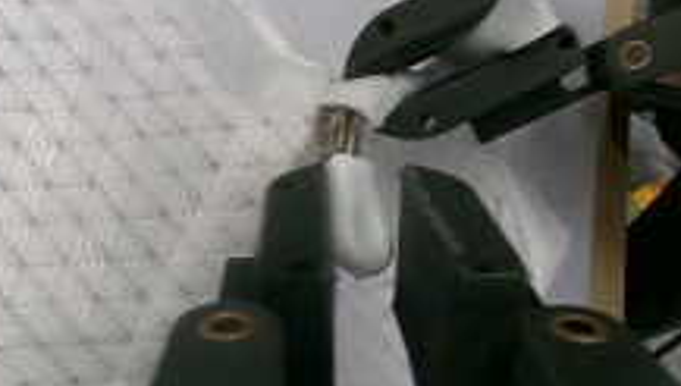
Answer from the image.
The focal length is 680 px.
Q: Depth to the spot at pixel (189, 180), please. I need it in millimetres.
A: It's 152mm away.
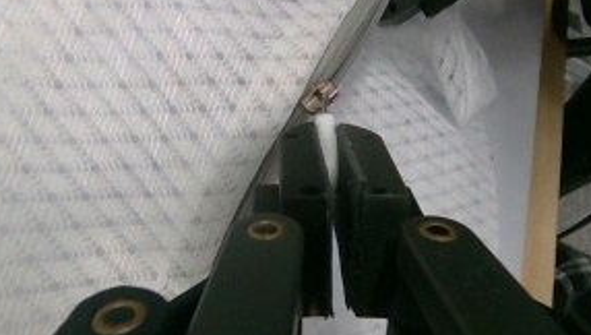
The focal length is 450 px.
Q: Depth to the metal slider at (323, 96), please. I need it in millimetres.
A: It's 145mm away.
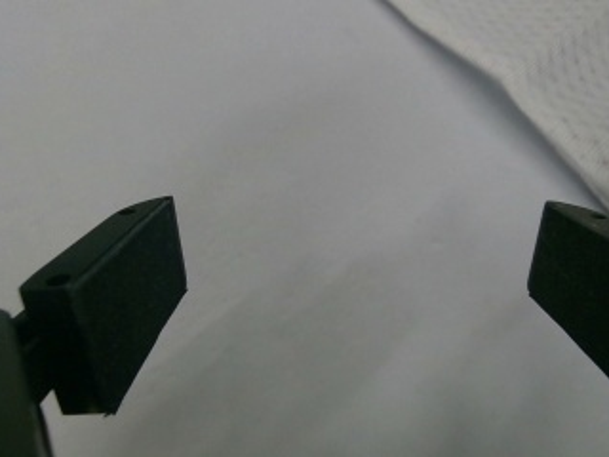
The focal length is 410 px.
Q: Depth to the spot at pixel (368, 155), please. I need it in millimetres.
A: It's 155mm away.
